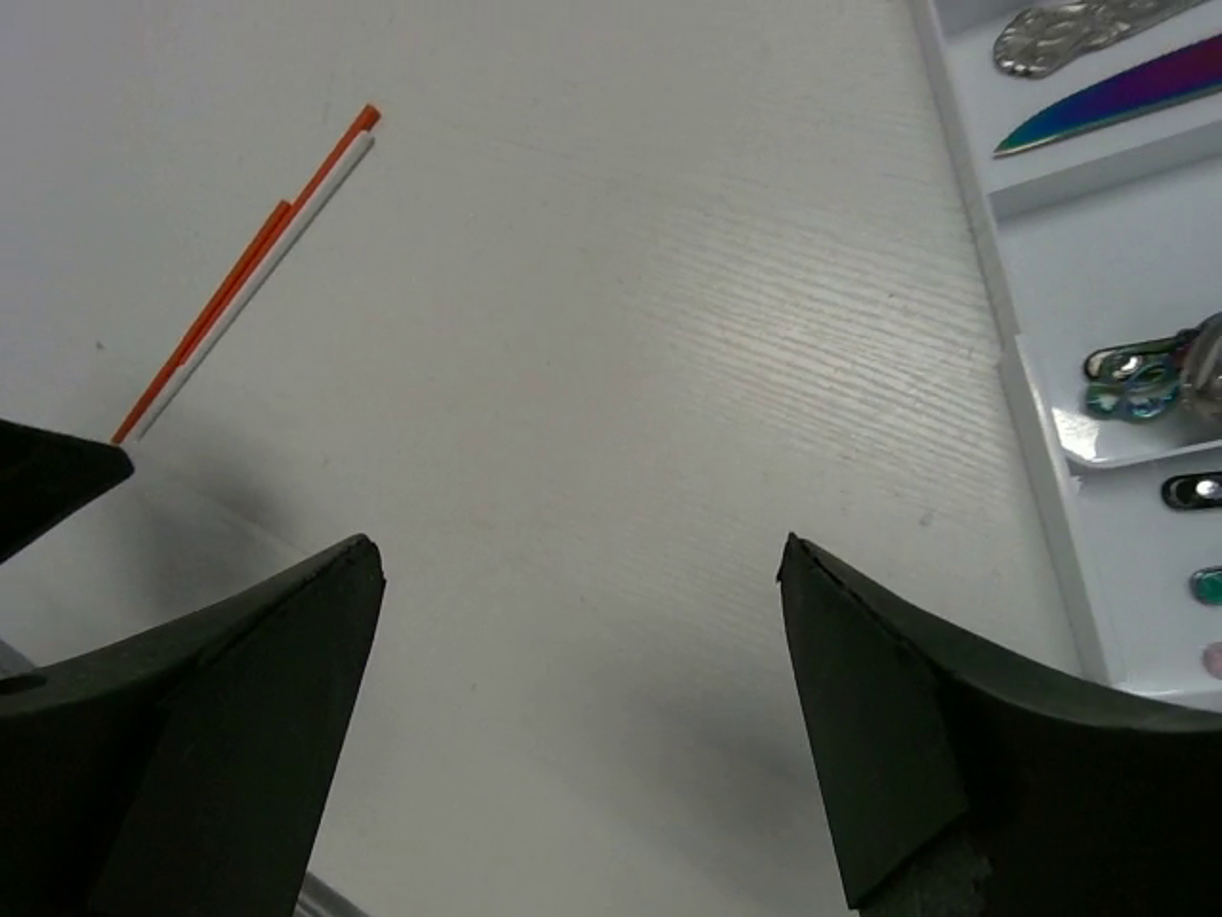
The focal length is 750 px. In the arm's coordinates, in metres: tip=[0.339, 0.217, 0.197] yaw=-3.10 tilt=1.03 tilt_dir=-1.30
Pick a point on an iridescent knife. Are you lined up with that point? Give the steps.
Iridescent knife: pixel (1186, 75)
Spot straight below the gripper: (751, 551)
Offset right in the image ≈ 0.160 m
Offset up in the image ≈ 0.169 m
Image right, in the arm's axes = (cos(yaw), sin(yaw)) = (cos(-3.10), sin(-3.10)) = (-0.999, -0.042)
Image up, in the arm's axes = (-sin(yaw), cos(yaw)) = (0.042, -0.999)
Move = offset right * image right + offset up * image up = 0.160 * (-0.999, -0.042) + 0.169 * (0.042, -0.999) = (-0.153, -0.176) m
New position = tip + move = (0.339, 0.217) + (-0.153, -0.176) = (0.186, 0.041) m
Distance to move = sqrt((-0.153)^2 + (-0.176)^2) = 0.233 m
Lined up (within 0.02 m)? 0.233 >= 0.02, so no
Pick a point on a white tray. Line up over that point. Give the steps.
White tray: pixel (1096, 228)
Spot straight below the gripper: (751, 551)
Offset right in the image ≈ 0.131 m
Offset up in the image ≈ 0.120 m
Image right, in the arm's axes = (cos(yaw), sin(yaw)) = (cos(-3.10), sin(-3.10)) = (-0.999, -0.042)
Image up, in the arm's axes = (-sin(yaw), cos(yaw)) = (0.042, -0.999)
Move = offset right * image right + offset up * image up = 0.131 * (-0.999, -0.042) + 0.120 * (0.042, -0.999) = (-0.126, -0.125) m
New position = tip + move = (0.339, 0.217) + (-0.126, -0.125) = (0.213, 0.092) m
Distance to move = sqrt((-0.126)^2 + (-0.125)^2) = 0.177 m
Lined up to begin with (within 0.02 m)? 0.177 >= 0.02, so no
